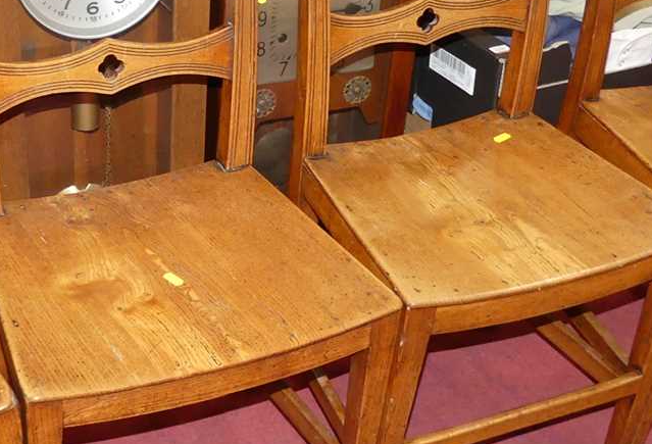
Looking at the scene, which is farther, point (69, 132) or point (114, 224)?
point (69, 132)

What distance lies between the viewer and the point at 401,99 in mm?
2464

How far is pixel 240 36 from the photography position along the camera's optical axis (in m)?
1.65

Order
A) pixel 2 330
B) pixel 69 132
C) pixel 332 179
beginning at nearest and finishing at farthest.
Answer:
pixel 2 330 < pixel 332 179 < pixel 69 132

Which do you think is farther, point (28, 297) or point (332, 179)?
point (332, 179)

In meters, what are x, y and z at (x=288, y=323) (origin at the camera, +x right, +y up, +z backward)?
(-0.05, -0.13, -1.47)

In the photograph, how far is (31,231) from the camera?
62.4 inches

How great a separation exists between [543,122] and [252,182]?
551 mm

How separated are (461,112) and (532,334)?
0.48 metres

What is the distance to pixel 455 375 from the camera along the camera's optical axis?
2207mm

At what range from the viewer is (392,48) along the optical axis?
2.40 metres

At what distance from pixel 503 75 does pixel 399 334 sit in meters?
0.70

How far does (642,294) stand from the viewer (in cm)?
248

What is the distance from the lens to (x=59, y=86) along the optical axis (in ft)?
5.15

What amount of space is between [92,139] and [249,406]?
0.63m

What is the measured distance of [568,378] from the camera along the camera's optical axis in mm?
2225

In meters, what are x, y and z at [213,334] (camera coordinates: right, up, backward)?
(-0.14, -0.14, -1.44)

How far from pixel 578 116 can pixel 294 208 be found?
23.6 inches

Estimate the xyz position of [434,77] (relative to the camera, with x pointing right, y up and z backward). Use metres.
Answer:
(0.22, 0.30, -2.48)

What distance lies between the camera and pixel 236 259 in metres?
1.58

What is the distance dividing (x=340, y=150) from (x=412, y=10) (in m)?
0.24

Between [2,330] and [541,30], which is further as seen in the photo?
[541,30]

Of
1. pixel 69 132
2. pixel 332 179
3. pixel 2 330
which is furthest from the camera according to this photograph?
pixel 69 132
